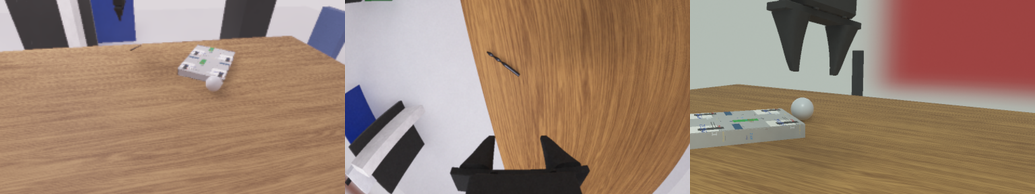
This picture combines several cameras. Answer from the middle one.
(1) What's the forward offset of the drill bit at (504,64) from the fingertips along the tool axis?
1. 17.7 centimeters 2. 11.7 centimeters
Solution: 2
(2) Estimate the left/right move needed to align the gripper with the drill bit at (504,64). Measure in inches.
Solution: Left by 0.6 inches
